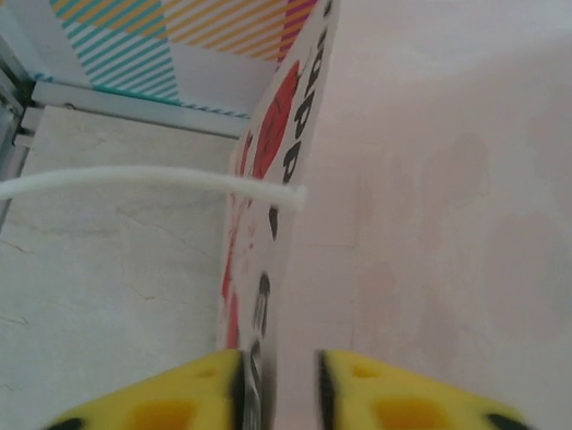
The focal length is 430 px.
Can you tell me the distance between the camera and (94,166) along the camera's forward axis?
37.6 cm

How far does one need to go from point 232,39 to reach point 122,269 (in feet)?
0.67

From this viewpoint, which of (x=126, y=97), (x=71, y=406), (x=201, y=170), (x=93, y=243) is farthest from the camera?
(x=126, y=97)

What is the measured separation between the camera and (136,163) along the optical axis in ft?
1.25

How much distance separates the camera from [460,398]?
6.7 centimetres

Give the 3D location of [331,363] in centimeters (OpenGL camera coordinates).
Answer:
(0.9, -2.8, -8.0)

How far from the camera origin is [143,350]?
340 mm

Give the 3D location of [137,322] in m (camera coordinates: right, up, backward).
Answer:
(-0.120, -0.087, -0.345)

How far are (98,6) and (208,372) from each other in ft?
1.04

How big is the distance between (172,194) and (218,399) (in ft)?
1.07

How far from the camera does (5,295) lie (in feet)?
1.11

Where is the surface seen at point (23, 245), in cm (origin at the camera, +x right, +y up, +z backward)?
(-21.8, -2.5, -35.0)

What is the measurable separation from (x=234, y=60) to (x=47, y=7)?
5.71 inches

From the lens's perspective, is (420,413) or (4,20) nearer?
(420,413)

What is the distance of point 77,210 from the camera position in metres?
0.36

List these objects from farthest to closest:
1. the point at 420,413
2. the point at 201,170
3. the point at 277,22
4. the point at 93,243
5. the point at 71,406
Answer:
the point at 201,170, the point at 93,243, the point at 71,406, the point at 277,22, the point at 420,413

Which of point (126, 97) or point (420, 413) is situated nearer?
point (420, 413)

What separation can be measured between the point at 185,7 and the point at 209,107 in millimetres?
130

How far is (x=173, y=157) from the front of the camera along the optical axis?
389 mm

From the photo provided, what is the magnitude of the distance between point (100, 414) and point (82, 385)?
0.31m

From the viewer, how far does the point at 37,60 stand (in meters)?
0.38

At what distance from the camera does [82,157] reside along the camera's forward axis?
0.38m

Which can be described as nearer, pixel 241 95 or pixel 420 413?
pixel 420 413
